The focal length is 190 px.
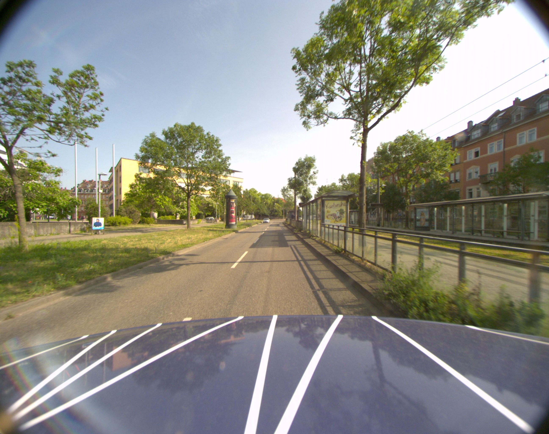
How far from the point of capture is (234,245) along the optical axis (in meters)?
11.8

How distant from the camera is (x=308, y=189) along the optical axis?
810 inches

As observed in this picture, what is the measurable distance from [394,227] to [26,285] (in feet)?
93.4

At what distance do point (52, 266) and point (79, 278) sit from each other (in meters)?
1.49

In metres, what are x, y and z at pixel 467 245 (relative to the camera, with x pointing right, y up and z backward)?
(11.35, -1.54, -11.38)

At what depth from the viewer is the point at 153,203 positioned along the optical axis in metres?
31.6

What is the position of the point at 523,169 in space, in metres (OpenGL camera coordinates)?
(25.35, 5.09, -19.73)

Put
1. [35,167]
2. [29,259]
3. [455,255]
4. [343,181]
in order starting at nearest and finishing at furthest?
[29,259]
[455,255]
[35,167]
[343,181]

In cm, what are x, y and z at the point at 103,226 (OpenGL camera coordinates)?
(-1274, -52, -1422)

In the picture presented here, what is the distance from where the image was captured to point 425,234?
1525cm

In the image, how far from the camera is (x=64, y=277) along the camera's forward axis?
197 inches

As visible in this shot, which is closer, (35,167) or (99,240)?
(99,240)

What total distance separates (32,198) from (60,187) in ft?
7.54

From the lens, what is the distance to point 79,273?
5.47 m

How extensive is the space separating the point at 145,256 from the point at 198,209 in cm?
4042

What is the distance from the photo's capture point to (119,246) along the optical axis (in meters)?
9.87

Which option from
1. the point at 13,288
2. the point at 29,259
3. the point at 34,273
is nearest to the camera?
the point at 13,288

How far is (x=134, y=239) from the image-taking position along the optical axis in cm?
1248

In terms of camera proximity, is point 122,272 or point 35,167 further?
point 35,167

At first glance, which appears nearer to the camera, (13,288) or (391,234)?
(13,288)

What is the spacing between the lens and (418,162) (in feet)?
66.2

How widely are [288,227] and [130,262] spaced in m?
22.1

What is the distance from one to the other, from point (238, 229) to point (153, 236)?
10318 millimetres
